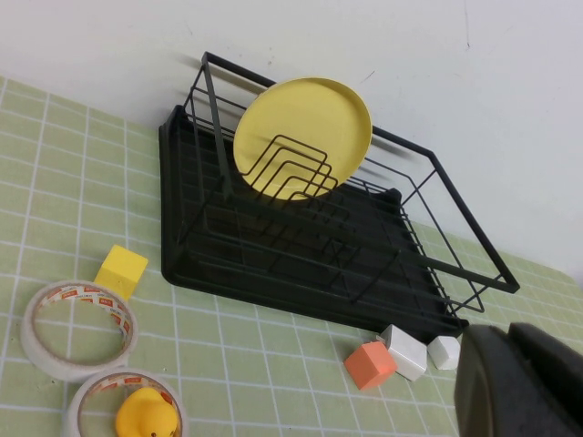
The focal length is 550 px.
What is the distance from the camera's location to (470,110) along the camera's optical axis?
34.46 inches

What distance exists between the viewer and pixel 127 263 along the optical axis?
1.671ft

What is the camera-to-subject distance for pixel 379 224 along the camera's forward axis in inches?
36.10

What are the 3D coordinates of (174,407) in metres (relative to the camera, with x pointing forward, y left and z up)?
(0.450, 0.092, -0.144)

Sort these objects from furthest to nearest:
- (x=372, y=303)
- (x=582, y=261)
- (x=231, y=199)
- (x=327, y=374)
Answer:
(x=582, y=261) > (x=372, y=303) > (x=327, y=374) > (x=231, y=199)

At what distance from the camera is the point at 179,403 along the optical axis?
1.495 ft

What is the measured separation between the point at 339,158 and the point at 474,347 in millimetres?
695

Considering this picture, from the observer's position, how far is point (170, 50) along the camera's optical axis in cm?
71.8

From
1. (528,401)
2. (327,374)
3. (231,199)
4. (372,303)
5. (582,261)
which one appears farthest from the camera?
(582,261)

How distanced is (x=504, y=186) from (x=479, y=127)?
154 mm

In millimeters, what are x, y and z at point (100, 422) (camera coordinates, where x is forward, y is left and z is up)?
(429, 145, -148)

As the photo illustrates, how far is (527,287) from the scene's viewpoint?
3.529 feet

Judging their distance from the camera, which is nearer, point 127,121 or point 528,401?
point 528,401

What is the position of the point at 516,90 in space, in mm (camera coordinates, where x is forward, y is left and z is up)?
(864, -354, 217)

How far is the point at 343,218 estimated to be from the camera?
867 mm

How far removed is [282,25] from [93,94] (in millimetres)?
264

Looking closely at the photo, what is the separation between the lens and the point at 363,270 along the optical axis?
2.508 ft

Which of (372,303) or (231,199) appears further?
(372,303)

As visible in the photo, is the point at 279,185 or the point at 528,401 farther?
the point at 279,185

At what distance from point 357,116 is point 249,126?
0.147 m

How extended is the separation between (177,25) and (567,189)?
2.503ft

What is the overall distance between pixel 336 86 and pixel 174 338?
38.2 centimetres

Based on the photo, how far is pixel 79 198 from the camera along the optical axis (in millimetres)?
594
